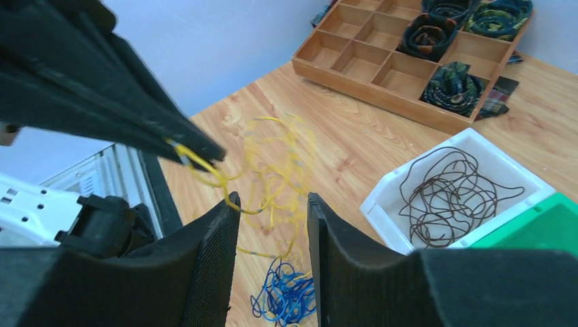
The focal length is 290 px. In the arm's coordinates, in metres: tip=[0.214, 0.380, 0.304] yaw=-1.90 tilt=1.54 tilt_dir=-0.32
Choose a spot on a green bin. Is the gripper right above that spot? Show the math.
Green bin: pixel (542, 228)
Where the gripper would land: (327, 315)
Error right in the image: about 0.268 m
Error up in the image: about 0.079 m
Image right, in the arm's axes = (cos(yaw), sin(yaw)) = (cos(-1.90), sin(-1.90)) = (-0.323, -0.946)
Image up, in the arm's axes = (-sin(yaw), cos(yaw)) = (0.946, -0.323)
Move = error right * image right + error up * image up = 0.268 * (-0.323, -0.946) + 0.079 * (0.946, -0.323) = (-0.012, -0.279) m
New position = tip + move = (0.214, 0.380) + (-0.012, -0.279) = (0.202, 0.101) m
Length of the move = sqrt((-0.012)^2 + (-0.279)^2) = 0.279 m
Lined up (within 0.02 m)? 0.279 >= 0.02, so no
